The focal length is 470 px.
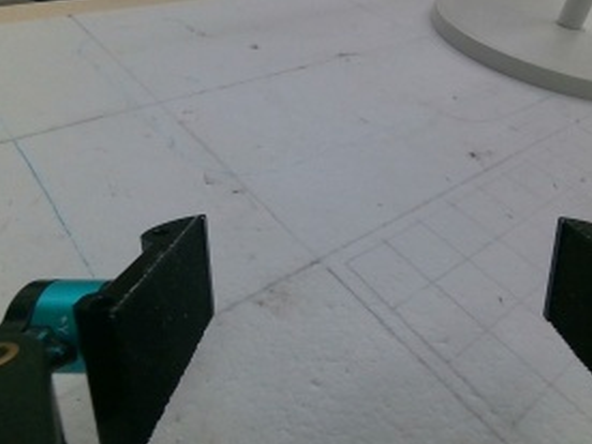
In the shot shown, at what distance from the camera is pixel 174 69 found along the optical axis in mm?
261

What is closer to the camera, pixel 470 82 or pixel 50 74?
pixel 50 74

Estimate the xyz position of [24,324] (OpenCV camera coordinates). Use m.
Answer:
(-0.042, 0.016, 0.076)

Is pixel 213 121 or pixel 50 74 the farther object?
pixel 50 74

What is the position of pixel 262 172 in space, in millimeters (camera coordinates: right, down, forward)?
(-14, -21, 197)

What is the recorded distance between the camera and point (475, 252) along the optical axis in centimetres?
16.9

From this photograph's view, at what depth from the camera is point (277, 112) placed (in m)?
0.234

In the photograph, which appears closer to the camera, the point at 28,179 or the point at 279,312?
the point at 279,312

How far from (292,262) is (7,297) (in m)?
0.086

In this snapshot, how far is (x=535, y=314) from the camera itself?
14.9 cm

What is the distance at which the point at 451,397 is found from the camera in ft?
0.414

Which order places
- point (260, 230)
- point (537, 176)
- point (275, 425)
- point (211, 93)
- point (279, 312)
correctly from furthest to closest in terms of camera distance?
1. point (211, 93)
2. point (537, 176)
3. point (260, 230)
4. point (279, 312)
5. point (275, 425)

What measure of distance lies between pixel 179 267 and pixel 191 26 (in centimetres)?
26.2

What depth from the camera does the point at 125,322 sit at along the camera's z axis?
0.069 metres

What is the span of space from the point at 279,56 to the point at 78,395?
0.230 meters

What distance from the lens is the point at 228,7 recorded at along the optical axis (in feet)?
1.113

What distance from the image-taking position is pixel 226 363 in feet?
0.430

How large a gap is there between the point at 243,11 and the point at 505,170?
22.2 centimetres

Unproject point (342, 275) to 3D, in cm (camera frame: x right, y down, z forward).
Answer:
(1.6, 1.8, 15.7)

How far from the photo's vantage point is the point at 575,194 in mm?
200

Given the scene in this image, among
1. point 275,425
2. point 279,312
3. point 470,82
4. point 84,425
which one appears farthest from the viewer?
point 470,82

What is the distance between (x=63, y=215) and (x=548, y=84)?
0.275 m
